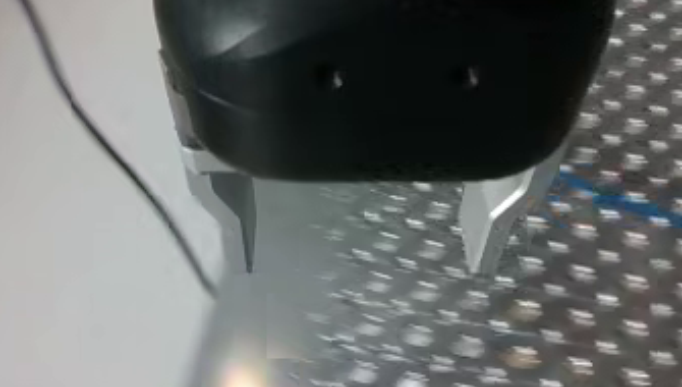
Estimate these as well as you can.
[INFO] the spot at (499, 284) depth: 26.3 centimeters
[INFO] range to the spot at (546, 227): 27.4 centimeters
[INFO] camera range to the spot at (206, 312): 26.9 centimeters
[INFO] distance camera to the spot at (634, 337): 24.6 centimeters
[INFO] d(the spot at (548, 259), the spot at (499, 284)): 2.4 centimeters
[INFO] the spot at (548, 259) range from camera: 26.6 centimeters
